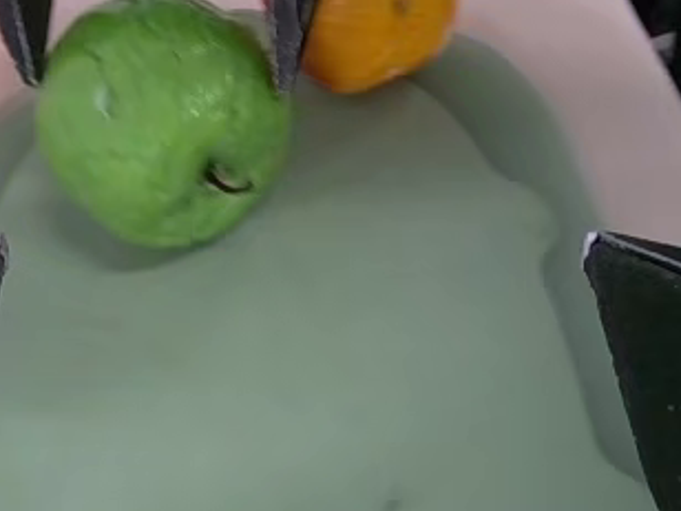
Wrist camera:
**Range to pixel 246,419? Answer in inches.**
about 8.8 inches

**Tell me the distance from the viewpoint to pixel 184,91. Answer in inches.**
about 8.9 inches

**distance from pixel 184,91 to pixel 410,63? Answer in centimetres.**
about 8.4 centimetres

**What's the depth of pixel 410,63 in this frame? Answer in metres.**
about 0.280 metres

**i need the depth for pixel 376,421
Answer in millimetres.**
about 223 millimetres

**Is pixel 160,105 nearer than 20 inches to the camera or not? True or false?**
true

